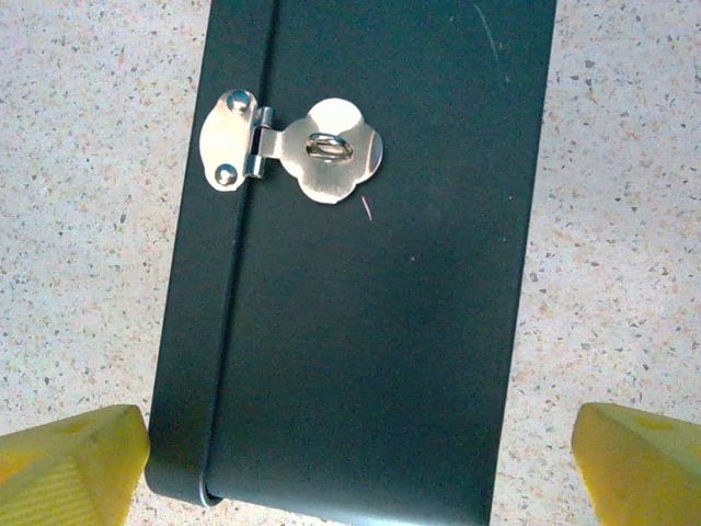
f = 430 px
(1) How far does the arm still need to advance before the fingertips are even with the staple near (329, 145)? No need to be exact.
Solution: That'd be 3 cm.
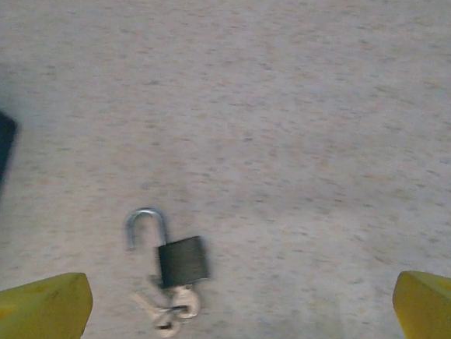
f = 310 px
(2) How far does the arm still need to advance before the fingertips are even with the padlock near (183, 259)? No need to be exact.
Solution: That'd be 9 cm.
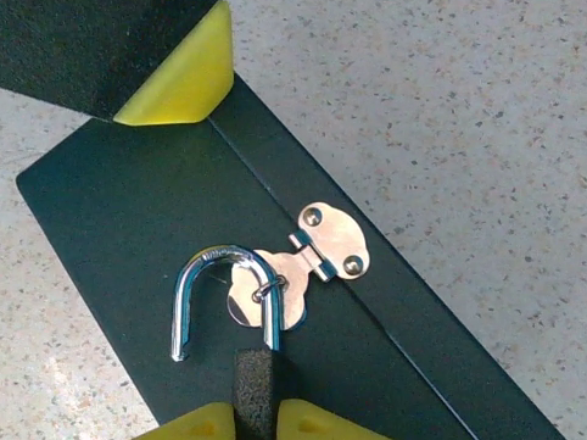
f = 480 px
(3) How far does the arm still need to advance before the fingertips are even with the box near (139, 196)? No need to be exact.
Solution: That'd be 6 cm.
